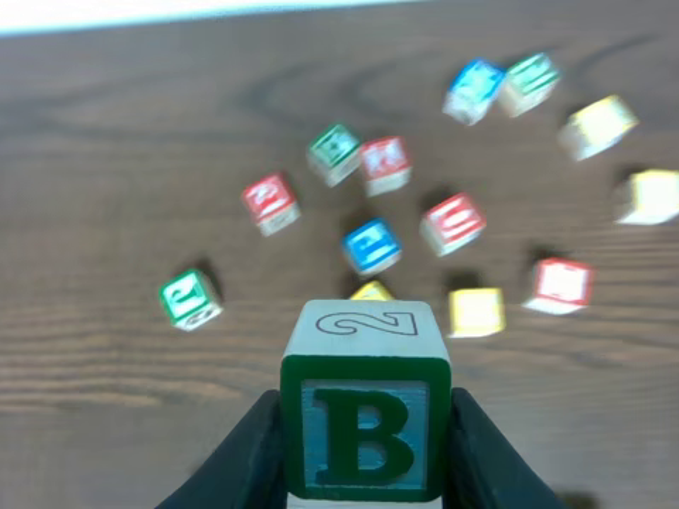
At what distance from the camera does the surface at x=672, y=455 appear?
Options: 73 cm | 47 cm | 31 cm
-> 31 cm
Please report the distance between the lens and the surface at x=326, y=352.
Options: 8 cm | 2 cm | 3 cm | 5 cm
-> 8 cm
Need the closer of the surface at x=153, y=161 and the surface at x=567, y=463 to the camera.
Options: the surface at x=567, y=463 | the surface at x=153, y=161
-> the surface at x=567, y=463
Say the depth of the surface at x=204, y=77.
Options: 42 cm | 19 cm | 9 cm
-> 42 cm
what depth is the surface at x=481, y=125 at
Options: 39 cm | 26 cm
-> 39 cm
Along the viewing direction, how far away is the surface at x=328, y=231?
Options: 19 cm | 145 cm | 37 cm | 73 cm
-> 37 cm
